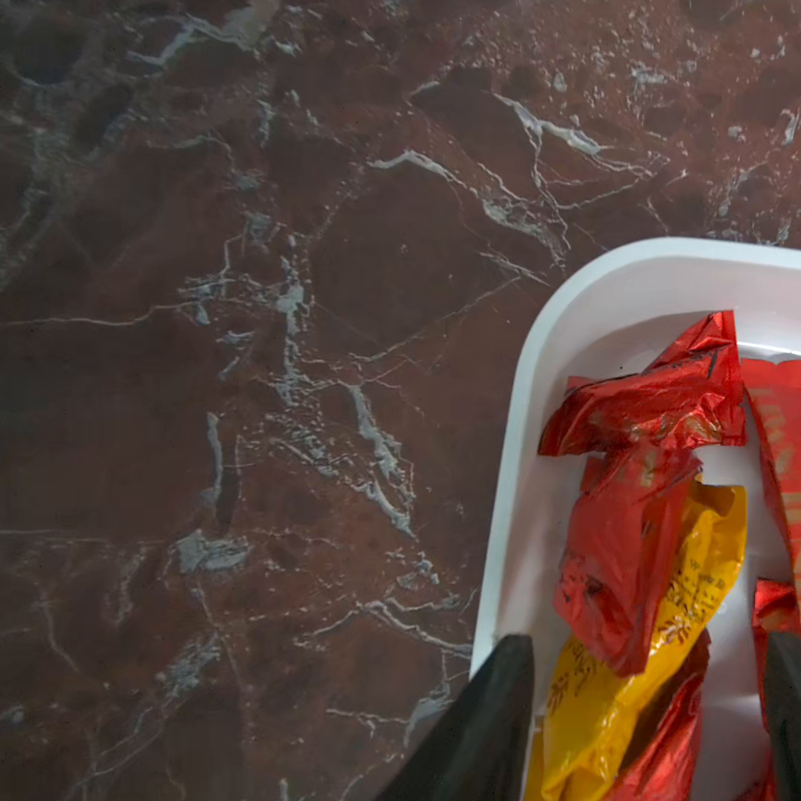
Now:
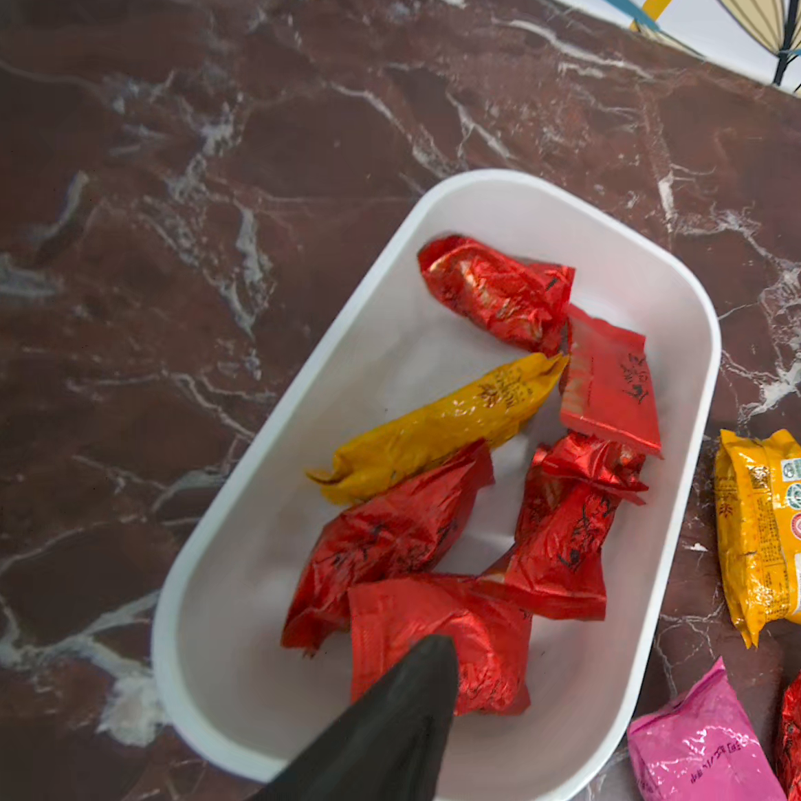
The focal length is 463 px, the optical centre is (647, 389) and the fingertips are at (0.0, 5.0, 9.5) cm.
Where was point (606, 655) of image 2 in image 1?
out of view
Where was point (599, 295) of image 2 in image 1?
[772, 319]
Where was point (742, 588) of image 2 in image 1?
out of view
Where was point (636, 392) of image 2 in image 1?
out of view
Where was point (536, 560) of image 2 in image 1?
out of view
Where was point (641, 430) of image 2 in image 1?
out of view
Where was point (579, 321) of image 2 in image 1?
[763, 389]
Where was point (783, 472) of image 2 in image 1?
out of view
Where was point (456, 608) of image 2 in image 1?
out of view
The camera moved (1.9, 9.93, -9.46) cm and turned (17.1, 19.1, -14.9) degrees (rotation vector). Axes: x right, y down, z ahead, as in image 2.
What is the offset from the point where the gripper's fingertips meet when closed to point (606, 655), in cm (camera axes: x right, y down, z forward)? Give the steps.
In image 1: out of view, so can't triangulate
Estimated depth ≈ 20.8 cm
Right of the camera ≈ -1.9 cm
Down from the camera ≈ 11.2 cm
Offset = (right, down, depth) − fingertips = (-1.9, 11.2, 20.8) − (0.0, 5.0, 9.5) = (-1.9, 6.2, 11.3) cm
Between the fingers? no
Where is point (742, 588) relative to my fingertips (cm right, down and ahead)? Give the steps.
In image 1: out of view, so can't triangulate
Estimated depth ≈ 25.8 cm
Right of the camera ≈ 5.3 cm
Down from the camera ≈ 10.4 cm
Offset = (right, down, depth) − fingertips = (5.3, 10.4, 25.8) − (0.0, 5.0, 9.5) = (5.3, 5.4, 16.3) cm
Between the fingers? no
